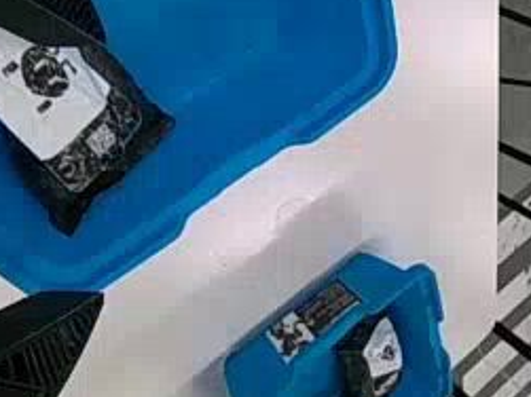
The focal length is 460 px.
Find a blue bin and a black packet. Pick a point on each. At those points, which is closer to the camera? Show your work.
Blue bin: pixel (242, 1), depth ≈ 28.4 cm
Black packet: pixel (369, 353), depth ≈ 50.1 cm
Depths: 28.4 < 50.1
Closer to the camera: blue bin
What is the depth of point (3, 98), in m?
0.186
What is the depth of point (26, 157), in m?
0.223
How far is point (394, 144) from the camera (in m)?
0.433
